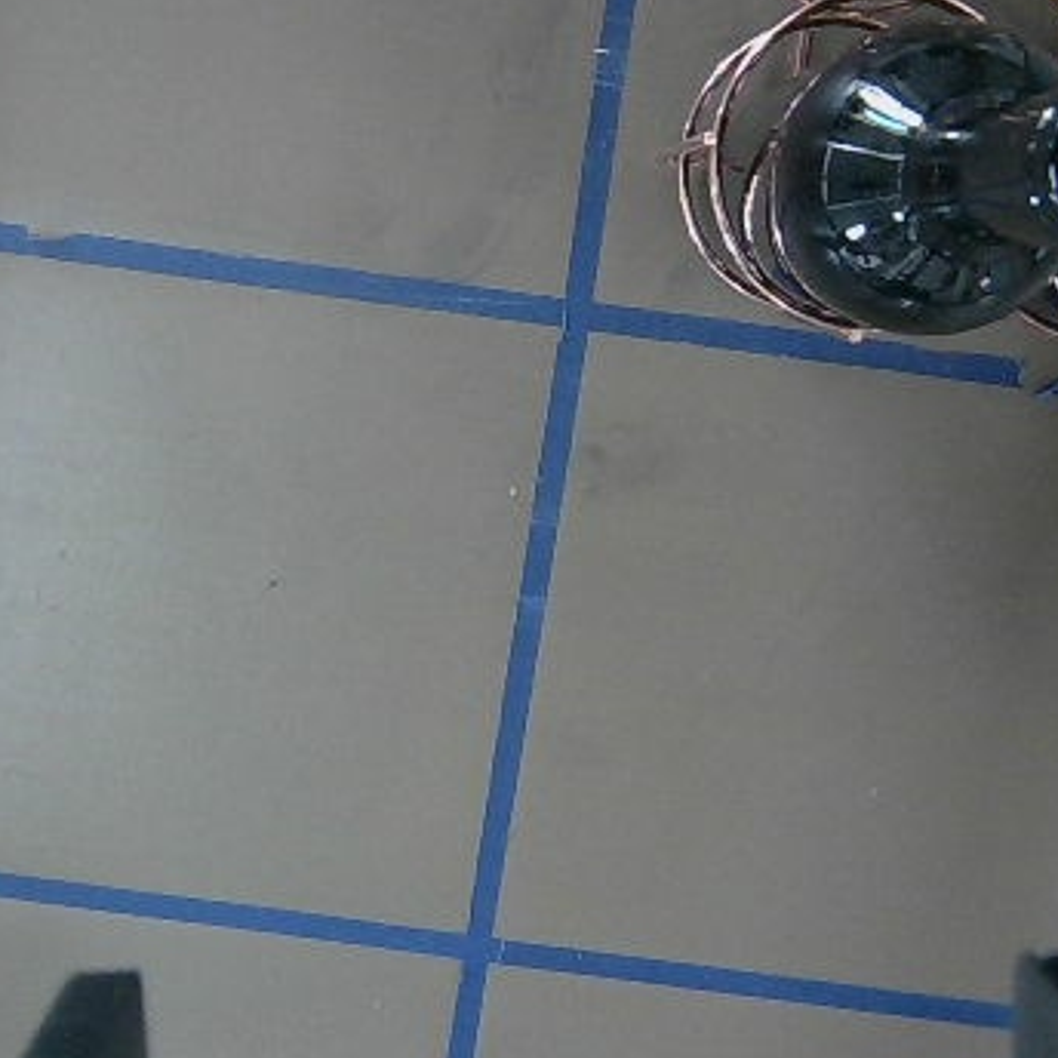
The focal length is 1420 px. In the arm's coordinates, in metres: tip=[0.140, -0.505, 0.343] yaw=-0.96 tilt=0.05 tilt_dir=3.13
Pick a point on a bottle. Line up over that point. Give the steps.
Bottle: pixel (945, 167)
Where the gripper would land: (528, 505)
Error right in the picture ≈ 0.082 m
Error up in the picture ≈ 0.100 m
Picture right, in the arm's axes = (cos(yaw), sin(yaw)) = (cos(-0.96), sin(-0.96)) = (0.574, -0.819)
Picture up, in the arm's axes = (-sin(yaw), cos(yaw)) = (0.819, 0.574)
Move = error right × picture right + error up × picture up = 0.082 × (0.574, -0.819) + 0.100 × (0.819, 0.574) = (0.129, -0.010) m
Goal = tip + move = (0.140, -0.505) + (0.129, -0.010) = (0.269, -0.515) m
Length of the move = √(0.129² + (-0.010)²) = 0.129 m
Lined up before the move (within 0.02 m)? 0.129 ≥ 0.02, so no
